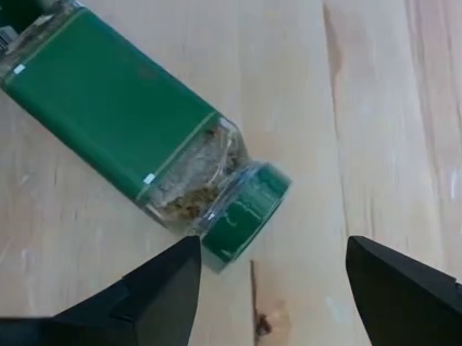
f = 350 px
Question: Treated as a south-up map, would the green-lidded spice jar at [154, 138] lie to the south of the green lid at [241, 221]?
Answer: yes

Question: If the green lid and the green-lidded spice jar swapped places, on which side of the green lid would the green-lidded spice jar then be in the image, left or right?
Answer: right

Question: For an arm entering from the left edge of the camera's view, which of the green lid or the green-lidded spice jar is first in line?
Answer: the green-lidded spice jar

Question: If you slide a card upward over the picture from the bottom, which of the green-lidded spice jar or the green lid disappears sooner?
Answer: the green lid

